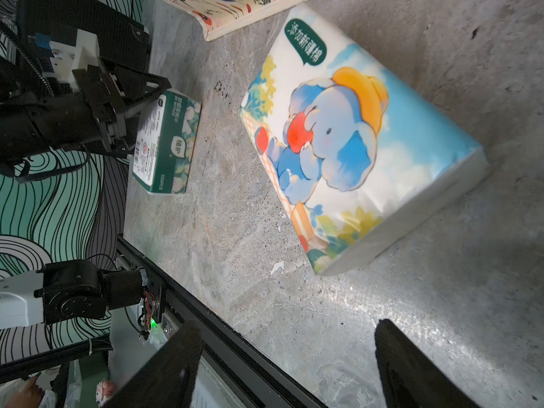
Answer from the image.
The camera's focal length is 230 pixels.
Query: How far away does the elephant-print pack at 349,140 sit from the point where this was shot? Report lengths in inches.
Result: 4.4 inches.
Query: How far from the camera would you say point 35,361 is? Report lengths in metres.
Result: 0.595 metres.
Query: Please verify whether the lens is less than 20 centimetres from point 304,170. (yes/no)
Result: Yes.
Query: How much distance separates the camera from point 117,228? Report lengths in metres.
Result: 0.701 metres.
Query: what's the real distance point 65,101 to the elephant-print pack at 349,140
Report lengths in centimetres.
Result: 35.1 centimetres.
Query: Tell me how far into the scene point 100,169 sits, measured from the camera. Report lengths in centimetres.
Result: 65.9 centimetres.
